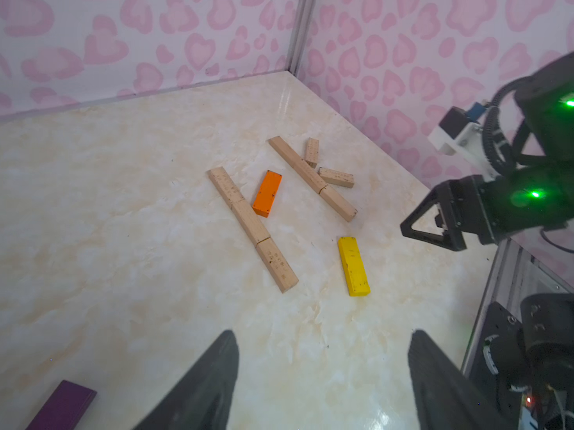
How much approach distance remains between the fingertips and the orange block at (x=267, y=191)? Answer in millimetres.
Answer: 342 mm
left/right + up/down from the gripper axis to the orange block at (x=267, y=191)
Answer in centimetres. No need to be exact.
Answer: 10 cm left; 11 cm down
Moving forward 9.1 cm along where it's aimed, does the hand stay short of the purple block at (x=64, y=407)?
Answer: No
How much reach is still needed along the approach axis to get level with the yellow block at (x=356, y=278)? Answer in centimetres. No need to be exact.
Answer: 25 cm
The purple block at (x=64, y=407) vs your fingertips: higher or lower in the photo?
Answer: Lower
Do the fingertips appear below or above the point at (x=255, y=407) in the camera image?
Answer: Above
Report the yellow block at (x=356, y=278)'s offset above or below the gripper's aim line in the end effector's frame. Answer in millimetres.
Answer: 204 mm down
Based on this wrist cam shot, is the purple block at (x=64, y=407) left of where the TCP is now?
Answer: Yes
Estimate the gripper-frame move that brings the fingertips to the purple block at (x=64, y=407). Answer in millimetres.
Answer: 225 mm left; 171 mm down; 62 mm forward
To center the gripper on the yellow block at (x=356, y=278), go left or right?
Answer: Right
